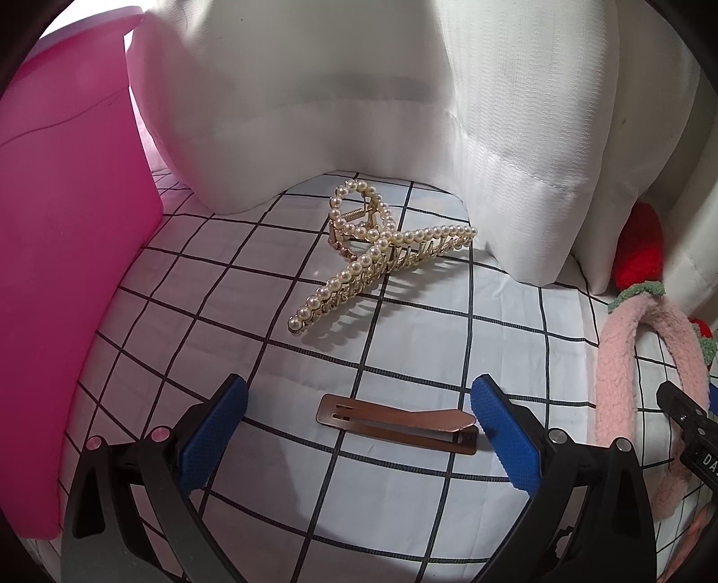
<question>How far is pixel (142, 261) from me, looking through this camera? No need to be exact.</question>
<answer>About 160 mm</answer>
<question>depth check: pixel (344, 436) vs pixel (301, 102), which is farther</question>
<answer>Pixel (301, 102)</answer>
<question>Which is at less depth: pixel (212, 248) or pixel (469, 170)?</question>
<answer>Pixel (469, 170)</answer>
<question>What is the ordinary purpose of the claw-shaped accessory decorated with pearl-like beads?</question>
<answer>It is normally used to gather and hold hair in place.</answer>
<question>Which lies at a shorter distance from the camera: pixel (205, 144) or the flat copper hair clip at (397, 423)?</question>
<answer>The flat copper hair clip at (397, 423)</answer>
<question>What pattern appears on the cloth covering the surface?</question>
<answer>The cloth is white with a grid of dark lines.</answer>
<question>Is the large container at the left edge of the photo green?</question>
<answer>No, it is bright pink.</answer>
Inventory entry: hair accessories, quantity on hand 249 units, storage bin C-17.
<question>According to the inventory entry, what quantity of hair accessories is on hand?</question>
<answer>249 units</answer>
